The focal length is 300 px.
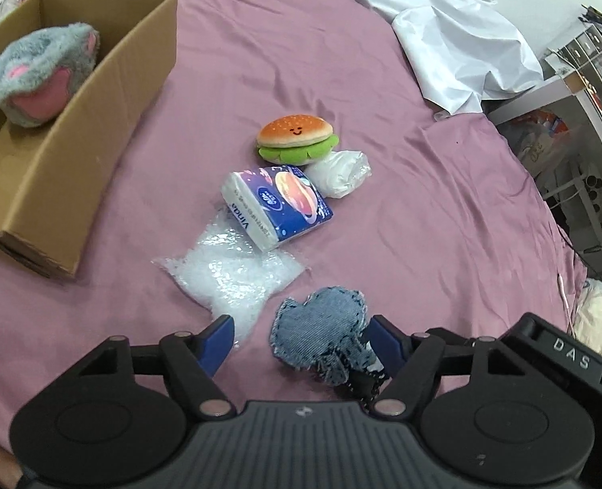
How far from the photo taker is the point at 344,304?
6.93 inches

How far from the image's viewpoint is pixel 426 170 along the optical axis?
0.971 feet

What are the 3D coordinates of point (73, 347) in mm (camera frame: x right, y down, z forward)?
(-139, 62, 135)

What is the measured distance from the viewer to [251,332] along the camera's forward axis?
0.580 ft

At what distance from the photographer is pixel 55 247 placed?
108mm

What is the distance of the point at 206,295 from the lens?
0.161 m

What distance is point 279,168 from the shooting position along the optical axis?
0.649 ft

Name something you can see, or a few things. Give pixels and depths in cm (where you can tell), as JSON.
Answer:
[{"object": "clear bag", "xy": [230, 270]}, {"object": "mauve sheet", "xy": [407, 206], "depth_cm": 25.9}, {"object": "grey plush", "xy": [42, 78]}, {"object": "white cloth", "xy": [459, 38], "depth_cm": 44.7}, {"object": "black plush", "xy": [366, 376], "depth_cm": 16.9}, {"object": "burger plush", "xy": [296, 139], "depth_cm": 20.1}]

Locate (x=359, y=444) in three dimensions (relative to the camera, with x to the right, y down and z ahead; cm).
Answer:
(1.1, 3.9, 4.8)

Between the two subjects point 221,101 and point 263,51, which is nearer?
point 221,101

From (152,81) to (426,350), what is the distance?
0.226 meters

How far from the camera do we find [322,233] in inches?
8.57

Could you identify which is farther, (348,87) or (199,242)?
(348,87)

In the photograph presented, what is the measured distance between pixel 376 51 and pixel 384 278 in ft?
1.131

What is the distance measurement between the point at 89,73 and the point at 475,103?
0.524 meters

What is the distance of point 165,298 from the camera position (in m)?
0.167

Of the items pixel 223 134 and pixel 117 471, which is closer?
pixel 117 471

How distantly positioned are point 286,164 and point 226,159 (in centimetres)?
4.6
